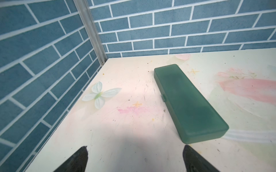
From the viewpoint of this photo, the flat dark green case at pixel x=187, y=102 is 18.7cm away.
With respect to the gripper tips, the lateral displacement of the flat dark green case at pixel x=187, y=102 is 10.5cm to the right.
